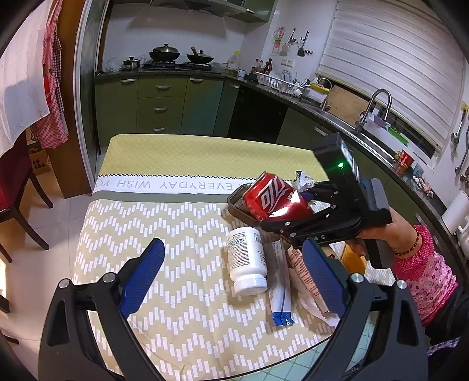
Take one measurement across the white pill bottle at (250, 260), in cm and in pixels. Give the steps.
True size: about 4.4 cm
Edges: (228, 262), (265, 259)
Size in pixels = sqrt((265 - 228)^2 + (262 - 259)^2) = 37 px
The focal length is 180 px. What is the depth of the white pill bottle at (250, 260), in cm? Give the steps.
Depth = focal length * true size / size in pixels = 180 * 4.4 / 37 = 21.4 cm
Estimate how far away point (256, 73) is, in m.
1.54
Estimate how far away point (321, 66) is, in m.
1.29
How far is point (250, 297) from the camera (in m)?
0.20
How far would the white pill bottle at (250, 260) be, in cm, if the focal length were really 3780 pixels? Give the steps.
Depth = focal length * true size / size in pixels = 3780 * 4.4 / 37 = 449.5 cm
